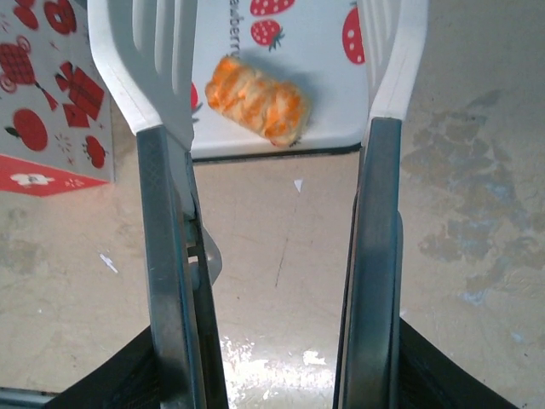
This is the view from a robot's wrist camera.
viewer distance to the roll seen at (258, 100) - 32.3 cm
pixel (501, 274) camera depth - 30.3 cm
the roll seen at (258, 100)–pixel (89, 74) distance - 21.3 cm
